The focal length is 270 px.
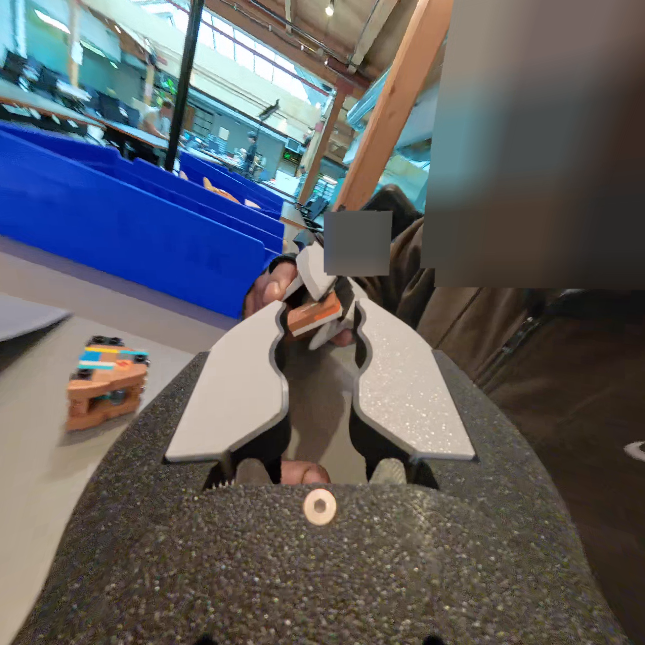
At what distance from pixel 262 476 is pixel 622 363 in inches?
9.49

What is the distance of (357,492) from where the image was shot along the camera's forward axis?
0.052 meters

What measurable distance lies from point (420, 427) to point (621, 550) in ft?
0.678

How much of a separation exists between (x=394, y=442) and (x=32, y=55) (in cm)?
750.1

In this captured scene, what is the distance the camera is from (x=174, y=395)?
77mm

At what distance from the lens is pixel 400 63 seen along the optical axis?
4.746 feet

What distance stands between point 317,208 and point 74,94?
156.91 inches

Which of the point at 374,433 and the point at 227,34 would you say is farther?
the point at 227,34

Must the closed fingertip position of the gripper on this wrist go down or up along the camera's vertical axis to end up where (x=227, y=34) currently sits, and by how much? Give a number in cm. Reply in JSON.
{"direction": "up", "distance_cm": 522.3}

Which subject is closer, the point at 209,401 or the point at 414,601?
the point at 414,601

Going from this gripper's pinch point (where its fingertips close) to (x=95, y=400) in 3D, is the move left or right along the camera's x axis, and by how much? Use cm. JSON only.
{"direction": "left", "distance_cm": 13.7}

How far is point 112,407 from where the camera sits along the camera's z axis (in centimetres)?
16.4

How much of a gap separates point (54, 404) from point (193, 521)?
0.587ft

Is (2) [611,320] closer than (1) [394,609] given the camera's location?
No

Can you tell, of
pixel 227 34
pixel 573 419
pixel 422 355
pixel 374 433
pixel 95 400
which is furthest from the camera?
pixel 227 34

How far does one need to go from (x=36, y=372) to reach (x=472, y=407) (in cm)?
24.6

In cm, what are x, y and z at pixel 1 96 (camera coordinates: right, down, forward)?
(-184.2, -129.8, 155.3)

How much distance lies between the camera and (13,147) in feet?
0.779

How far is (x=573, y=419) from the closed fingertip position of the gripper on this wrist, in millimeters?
204

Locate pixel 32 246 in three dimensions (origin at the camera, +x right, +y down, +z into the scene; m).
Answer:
(-0.307, -0.080, 0.286)

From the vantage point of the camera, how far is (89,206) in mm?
263

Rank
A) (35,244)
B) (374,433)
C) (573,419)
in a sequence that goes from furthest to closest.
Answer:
(35,244) → (573,419) → (374,433)

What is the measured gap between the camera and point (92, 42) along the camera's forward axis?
4543mm

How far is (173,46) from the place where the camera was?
483.2 cm

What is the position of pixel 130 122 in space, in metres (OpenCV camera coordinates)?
(-2.965, -3.089, 4.186)

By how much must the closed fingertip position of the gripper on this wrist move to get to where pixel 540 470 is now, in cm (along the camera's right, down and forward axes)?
(4.8, 4.2, -8.5)

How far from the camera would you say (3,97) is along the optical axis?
1561mm
